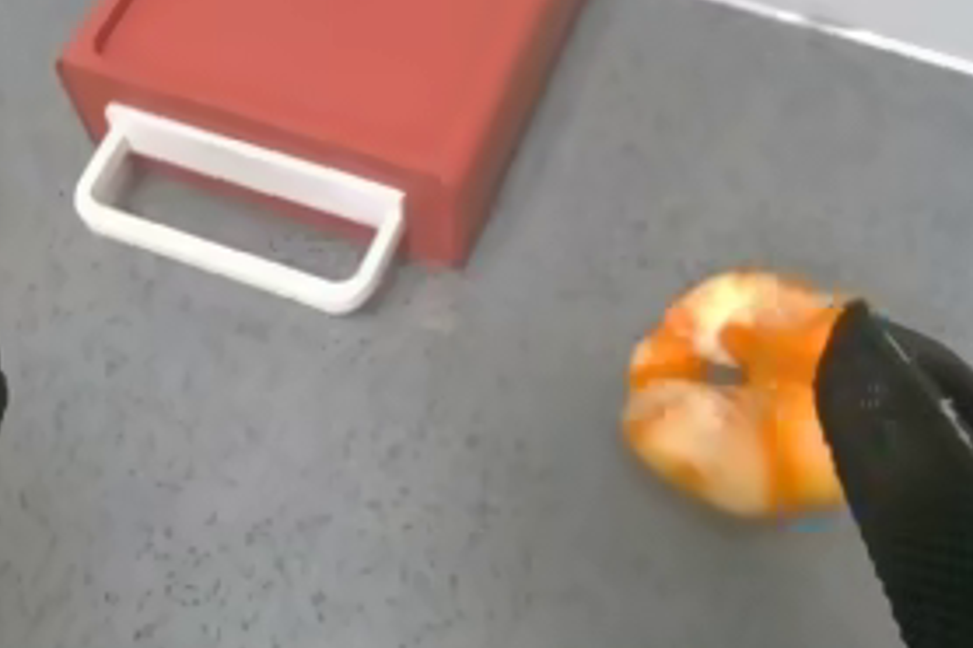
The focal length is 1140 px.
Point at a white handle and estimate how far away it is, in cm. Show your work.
Location: (215, 155)
Edge pixels: (219, 271), (260, 148)
Span in pixels = √((260 - 219)² + (271 - 148)²) = 130 px
Physical span ≈ 5.9 cm
Distance = focal length · physical span / span in pixels = 1140 · 5.9 / 130 = 51.7 cm
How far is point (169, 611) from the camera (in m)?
0.48
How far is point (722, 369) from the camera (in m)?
0.49
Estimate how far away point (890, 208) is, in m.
0.53
